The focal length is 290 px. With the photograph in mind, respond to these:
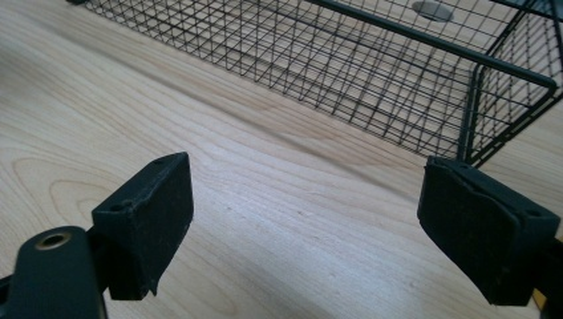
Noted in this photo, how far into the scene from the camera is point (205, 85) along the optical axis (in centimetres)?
22.2

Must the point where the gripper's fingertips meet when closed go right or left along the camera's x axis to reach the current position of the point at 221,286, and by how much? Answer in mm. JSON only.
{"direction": "left", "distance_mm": 38}

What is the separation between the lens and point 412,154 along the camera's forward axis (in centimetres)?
20.1

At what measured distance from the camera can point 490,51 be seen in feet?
0.832

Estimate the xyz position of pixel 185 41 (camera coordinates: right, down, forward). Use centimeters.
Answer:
(-8.3, -10.4, 25.2)

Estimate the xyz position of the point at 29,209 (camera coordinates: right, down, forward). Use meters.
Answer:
(-0.133, 0.026, 0.152)

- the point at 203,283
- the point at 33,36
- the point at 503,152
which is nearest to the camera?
the point at 203,283

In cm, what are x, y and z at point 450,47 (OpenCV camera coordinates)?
(8.4, -5.6, 14.2)

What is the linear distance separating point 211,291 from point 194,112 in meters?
0.121

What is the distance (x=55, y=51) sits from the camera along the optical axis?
23.2cm

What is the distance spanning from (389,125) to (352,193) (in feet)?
0.226

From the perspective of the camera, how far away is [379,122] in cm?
21.7

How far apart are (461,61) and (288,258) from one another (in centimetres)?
26.5

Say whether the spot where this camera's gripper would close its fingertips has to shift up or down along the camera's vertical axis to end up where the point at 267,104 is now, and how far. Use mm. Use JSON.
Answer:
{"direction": "up", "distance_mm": 50}

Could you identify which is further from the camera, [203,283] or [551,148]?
[551,148]

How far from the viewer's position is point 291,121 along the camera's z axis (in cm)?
20.8

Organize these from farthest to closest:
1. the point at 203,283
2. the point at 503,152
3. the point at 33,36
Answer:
the point at 33,36
the point at 503,152
the point at 203,283

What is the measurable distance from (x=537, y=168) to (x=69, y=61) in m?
0.362

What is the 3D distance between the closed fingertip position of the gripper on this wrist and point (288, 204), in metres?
0.060

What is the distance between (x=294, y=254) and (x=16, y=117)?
199 millimetres

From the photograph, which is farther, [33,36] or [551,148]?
[33,36]

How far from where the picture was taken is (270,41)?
26.5 cm

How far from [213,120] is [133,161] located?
58mm

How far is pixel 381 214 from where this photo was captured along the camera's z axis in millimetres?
171

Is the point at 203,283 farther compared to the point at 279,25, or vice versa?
the point at 279,25

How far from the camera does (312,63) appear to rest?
25.2cm

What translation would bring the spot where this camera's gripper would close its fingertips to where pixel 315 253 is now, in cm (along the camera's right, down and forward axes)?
(1.0, 4.1, 4.1)
